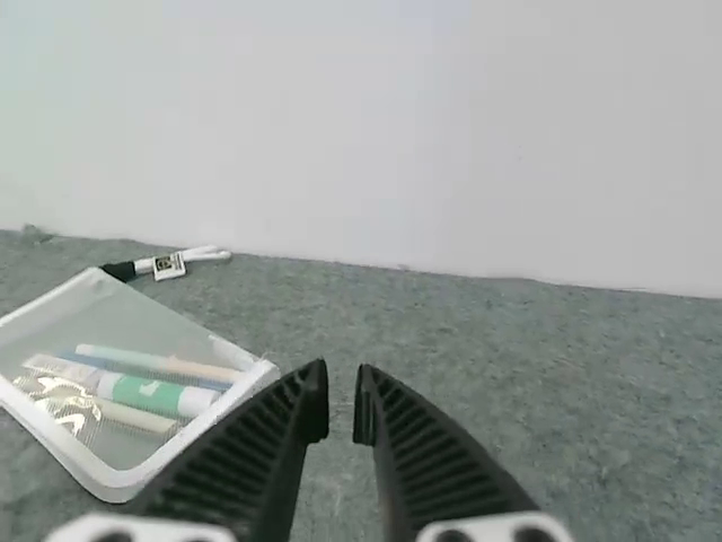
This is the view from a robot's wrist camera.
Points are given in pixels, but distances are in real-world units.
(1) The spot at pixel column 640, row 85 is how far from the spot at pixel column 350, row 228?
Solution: 27.1 cm
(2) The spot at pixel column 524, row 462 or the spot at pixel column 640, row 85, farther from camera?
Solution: the spot at pixel column 640, row 85
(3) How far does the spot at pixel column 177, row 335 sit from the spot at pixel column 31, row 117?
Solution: 29.6 cm
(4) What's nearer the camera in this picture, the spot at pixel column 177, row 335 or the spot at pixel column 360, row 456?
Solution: the spot at pixel column 360, row 456
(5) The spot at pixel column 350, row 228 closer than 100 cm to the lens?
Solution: yes
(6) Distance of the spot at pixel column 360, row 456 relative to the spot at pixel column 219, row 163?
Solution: 31.6 cm
